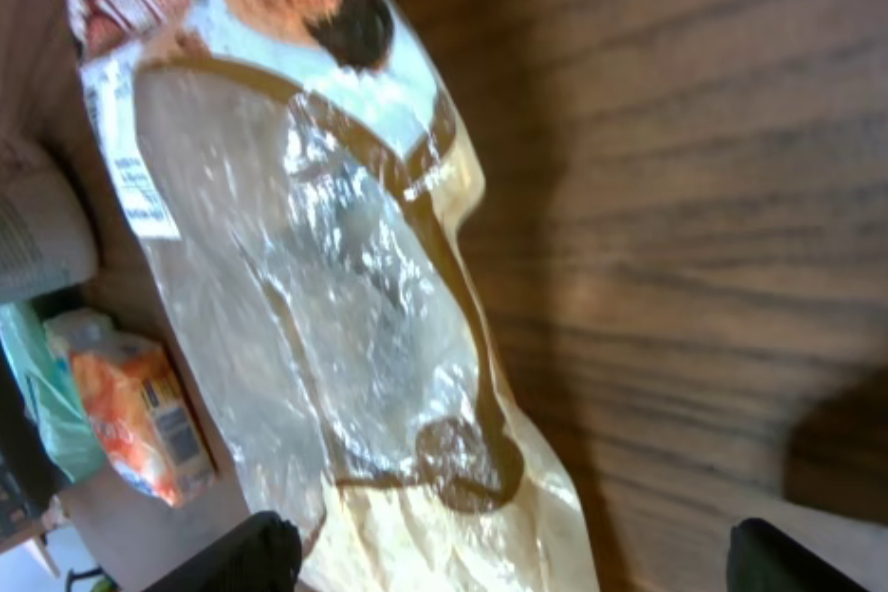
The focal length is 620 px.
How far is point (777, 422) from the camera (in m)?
0.097
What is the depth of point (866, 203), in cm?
7.7
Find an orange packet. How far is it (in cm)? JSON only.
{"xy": [128, 384], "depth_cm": 26.0}
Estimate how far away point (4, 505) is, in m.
0.517
